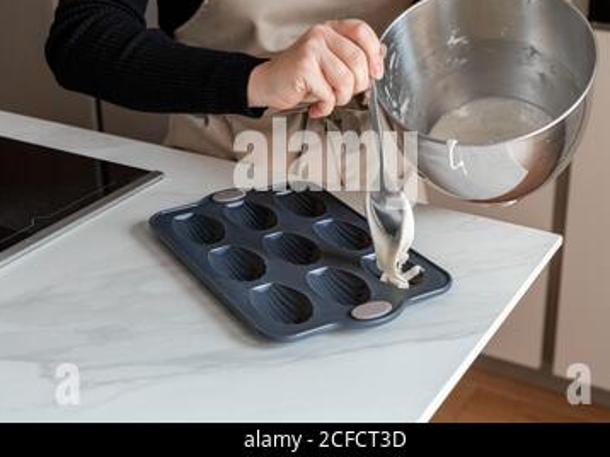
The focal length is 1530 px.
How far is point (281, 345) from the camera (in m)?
1.345
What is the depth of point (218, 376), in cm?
131.1
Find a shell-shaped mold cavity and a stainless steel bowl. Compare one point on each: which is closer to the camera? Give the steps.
Shell-shaped mold cavity: pixel (377, 271), depth: about 142.7 cm
Stainless steel bowl: pixel (489, 87), depth: about 158.7 cm
Compare the depths: 142.7 < 158.7
Answer: shell-shaped mold cavity
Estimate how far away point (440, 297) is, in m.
1.418
